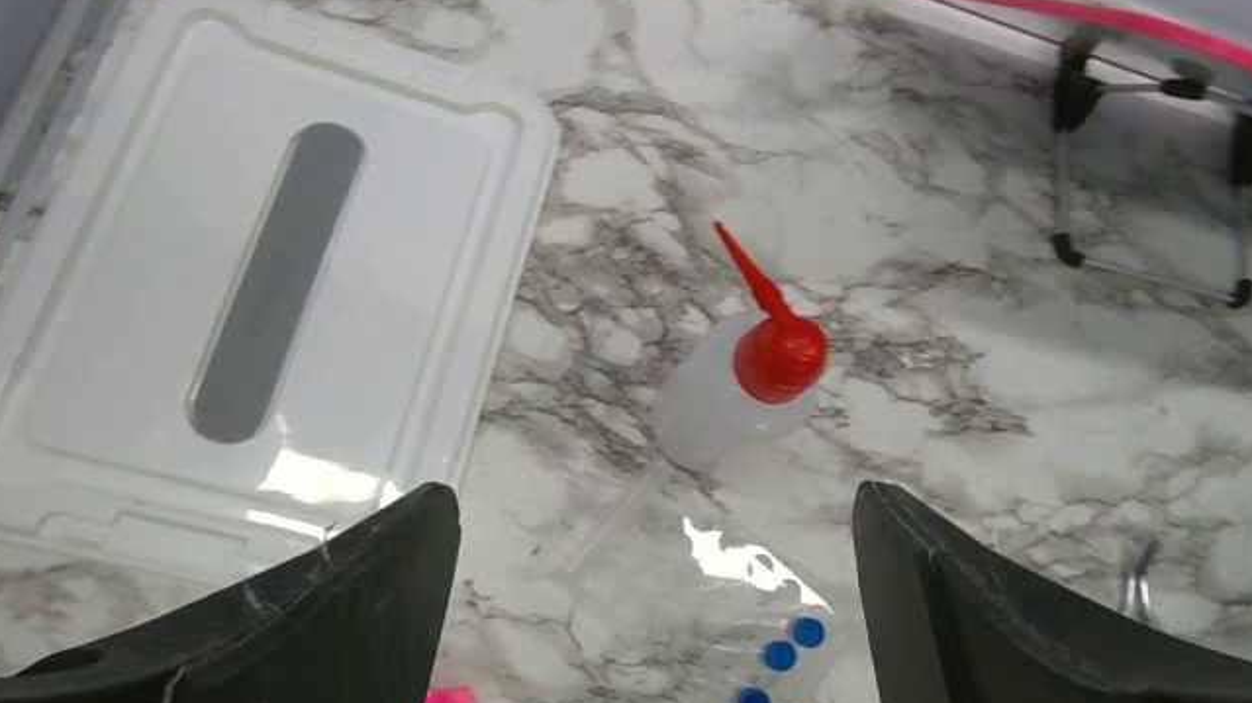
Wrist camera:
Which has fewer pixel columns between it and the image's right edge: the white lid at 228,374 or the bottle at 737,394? the bottle
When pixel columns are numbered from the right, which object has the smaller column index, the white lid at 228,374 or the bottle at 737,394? the bottle
